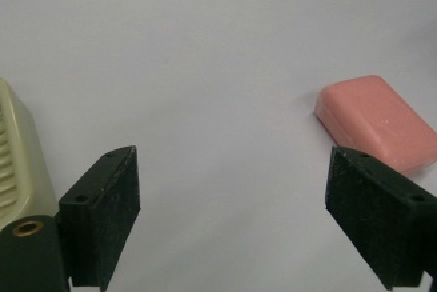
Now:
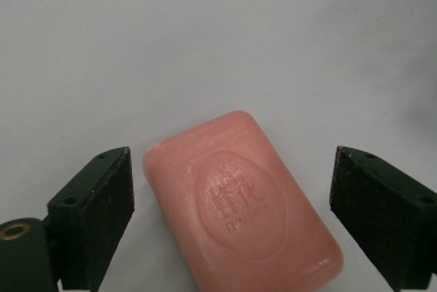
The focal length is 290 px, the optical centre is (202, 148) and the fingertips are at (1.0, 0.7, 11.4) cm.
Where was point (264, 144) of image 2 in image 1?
[391, 90]
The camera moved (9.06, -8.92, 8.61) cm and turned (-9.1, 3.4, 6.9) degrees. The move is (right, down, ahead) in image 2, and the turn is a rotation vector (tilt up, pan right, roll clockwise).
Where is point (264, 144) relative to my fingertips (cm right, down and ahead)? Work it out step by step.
Match in image 1: (391, 90)
Lens distortion: small
Without the rotation = (391, 90) rotated by (9.1, -3.4, -6.9) degrees = (365, 21)
Disparity in y = 21 - 144 = -123 px
Pixels from centre = 21 - 148 = -127 px
Depth = (focal length × move down - pixels from centre × move ahead) / disparity = (290 × (-8.92) - (-127) × 8.61) / (-123) = (-2586.8 - (-1093.47)) / (-123) = -1493.33 / (-123) = 12.1 cm
Right of the camera = (x - centre x) × depth / focal length = (264 - 202) × 12.1 / 290 = 2.6 cm
Down from the camera = (y - centre y) × depth / focal length = (144 - 148) × 12.1 / 290 = -0.2 cm
From the fingertips = (right, down, depth) - fingertips = (2.6, -0.2, 12.1) - (1.0, 0.7, 11.4) = (1.6, -0.9, 0.7) cm
Is that point where the fingertips would close? maybe
